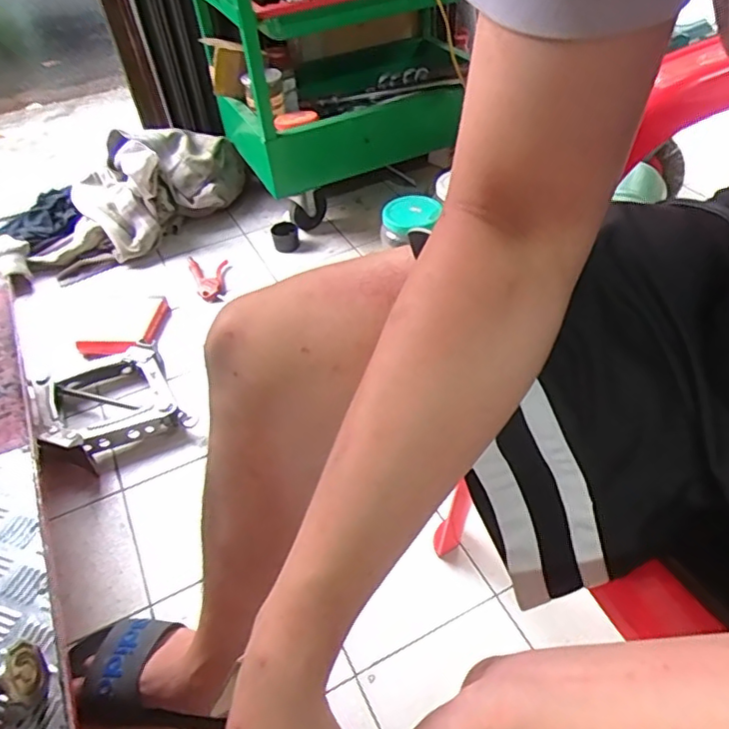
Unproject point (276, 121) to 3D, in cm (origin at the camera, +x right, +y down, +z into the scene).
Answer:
(-17.8, -48.9, 114.3)

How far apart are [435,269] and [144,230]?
3.486 feet

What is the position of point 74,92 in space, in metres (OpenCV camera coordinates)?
(-0.986, -0.925, 1.933)

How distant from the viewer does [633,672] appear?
0.755 feet

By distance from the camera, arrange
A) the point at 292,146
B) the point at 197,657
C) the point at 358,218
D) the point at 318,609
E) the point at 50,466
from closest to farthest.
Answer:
the point at 318,609 → the point at 197,657 → the point at 50,466 → the point at 292,146 → the point at 358,218

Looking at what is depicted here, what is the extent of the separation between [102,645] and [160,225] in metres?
0.853

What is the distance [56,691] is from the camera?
496mm

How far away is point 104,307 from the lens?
114.1 centimetres

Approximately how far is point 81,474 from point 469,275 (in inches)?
30.28

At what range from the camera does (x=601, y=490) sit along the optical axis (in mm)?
337

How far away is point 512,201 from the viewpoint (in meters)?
0.263

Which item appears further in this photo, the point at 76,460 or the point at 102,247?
the point at 102,247

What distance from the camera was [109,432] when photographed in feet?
2.789

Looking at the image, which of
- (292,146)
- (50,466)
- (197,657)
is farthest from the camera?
(292,146)

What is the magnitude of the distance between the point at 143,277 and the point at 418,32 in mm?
887

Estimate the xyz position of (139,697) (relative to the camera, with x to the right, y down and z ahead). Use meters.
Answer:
(-0.235, 0.348, 0.595)

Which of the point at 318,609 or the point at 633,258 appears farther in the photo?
the point at 633,258

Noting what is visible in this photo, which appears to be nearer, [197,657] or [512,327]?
[512,327]

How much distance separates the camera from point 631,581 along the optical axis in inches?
13.32

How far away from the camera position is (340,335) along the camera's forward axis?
327 mm

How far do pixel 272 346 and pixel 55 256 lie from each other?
107.2cm

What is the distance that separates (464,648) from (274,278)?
82.8 cm

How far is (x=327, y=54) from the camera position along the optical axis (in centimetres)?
131.9
